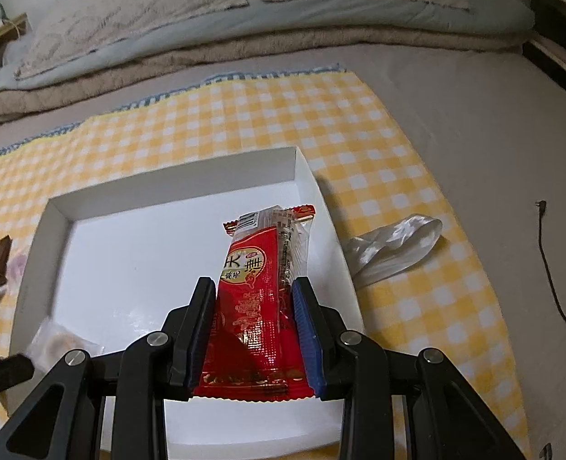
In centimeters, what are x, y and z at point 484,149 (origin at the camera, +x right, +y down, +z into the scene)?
(32.6, -11.9, 34.9)

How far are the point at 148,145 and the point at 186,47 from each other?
0.34 metres

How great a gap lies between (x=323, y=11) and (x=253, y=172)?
0.51 meters

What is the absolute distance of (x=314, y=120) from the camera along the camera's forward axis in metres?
0.37

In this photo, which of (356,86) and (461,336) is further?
(356,86)

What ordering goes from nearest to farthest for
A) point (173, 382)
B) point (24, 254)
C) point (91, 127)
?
point (173, 382)
point (24, 254)
point (91, 127)

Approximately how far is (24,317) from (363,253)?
0.34 meters

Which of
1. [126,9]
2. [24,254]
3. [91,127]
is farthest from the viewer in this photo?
[126,9]

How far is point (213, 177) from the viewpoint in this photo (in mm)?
286

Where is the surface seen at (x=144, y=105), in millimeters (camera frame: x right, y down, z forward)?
(-242, -220, 419)

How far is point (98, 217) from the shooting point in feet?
0.94

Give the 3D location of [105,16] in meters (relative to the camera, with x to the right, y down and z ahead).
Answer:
(-0.450, -0.560, 0.462)

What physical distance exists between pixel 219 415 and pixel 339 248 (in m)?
0.16

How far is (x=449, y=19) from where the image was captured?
522mm

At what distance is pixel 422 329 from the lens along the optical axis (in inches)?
8.36

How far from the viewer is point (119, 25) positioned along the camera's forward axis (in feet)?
1.57

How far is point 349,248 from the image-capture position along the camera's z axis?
0.26 meters

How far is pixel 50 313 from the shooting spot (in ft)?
0.71

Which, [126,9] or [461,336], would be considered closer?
[461,336]

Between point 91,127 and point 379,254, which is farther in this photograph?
point 91,127

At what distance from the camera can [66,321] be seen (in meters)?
0.22

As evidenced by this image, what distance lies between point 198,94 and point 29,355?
44.2 centimetres

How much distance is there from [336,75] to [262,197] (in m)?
0.30
